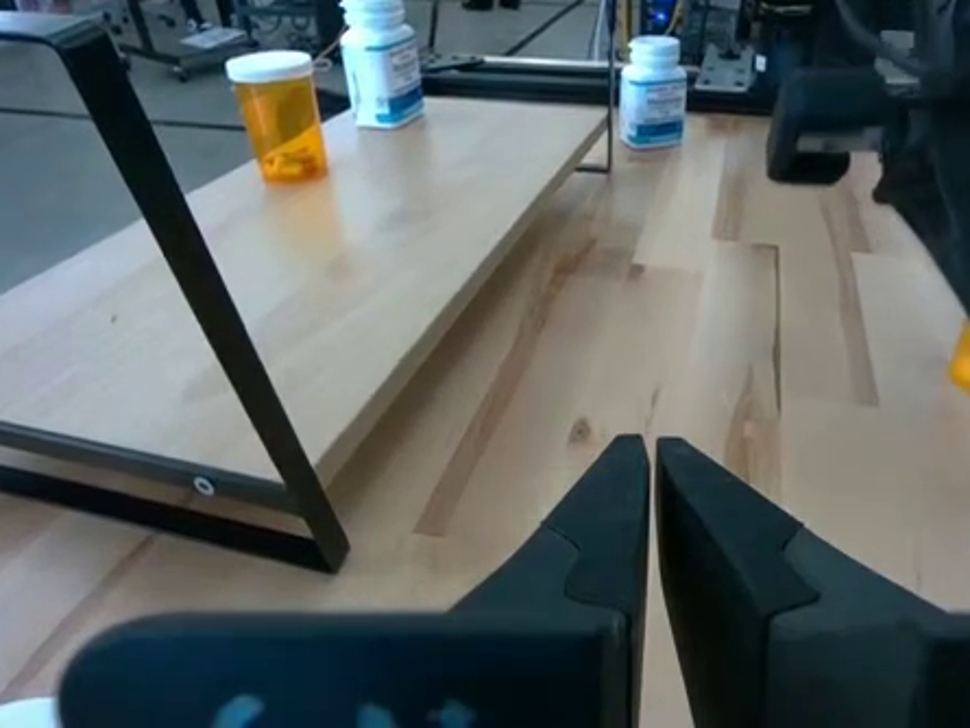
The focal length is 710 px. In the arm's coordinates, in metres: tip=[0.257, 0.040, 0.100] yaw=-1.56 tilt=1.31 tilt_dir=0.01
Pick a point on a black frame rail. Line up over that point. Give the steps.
Black frame rail: pixel (70, 33)
Where the gripper would land: below the picture
Offset right in the picture ≈ -0.112 m
Offset up in the picture ≈ 0.068 m
Picture right, in the arm's axes = (cos(yaw), sin(yaw)) = (cos(-1.56), sin(-1.56)) = (0.011, -1.000)
Picture up, in the arm's axes = (-sin(yaw), cos(yaw)) = (1.000, 0.011)
Move = offset right × picture right + offset up × picture up = -0.112 × (0.011, -1.000) + 0.068 × (1.000, 0.011) = (0.067, 0.113) m
New position = tip + move = (0.257, 0.040) + (0.067, 0.113) = (0.324, 0.153) m
Distance to move = √(0.067² + 0.113²) = 0.131 m
Lined up to begin with (within 0.02 m)? 0.131 ≥ 0.02, so no
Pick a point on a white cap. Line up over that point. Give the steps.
White cap: pixel (264, 66)
Where the gripper would land: below the picture
Offset right in the picture ≈ -0.219 m
Offset up in the picture ≈ 0.386 m
Picture right, in the arm's axes = (cos(yaw), sin(yaw)) = (cos(-1.56), sin(-1.56)) = (0.011, -1.000)
Picture up, in the arm's axes = (-sin(yaw), cos(yaw)) = (1.000, 0.011)
Move = offset right × picture right + offset up × picture up = -0.219 × (0.011, -1.000) + 0.386 × (1.000, 0.011) = (0.384, 0.223) m
New position = tip + move = (0.257, 0.040) + (0.384, 0.223) = (0.641, 0.263) m
Distance to move = √(0.384² + 0.223²) = 0.444 m
Lined up to begin with (within 0.02 m)? 0.444 ≥ 0.02, so no
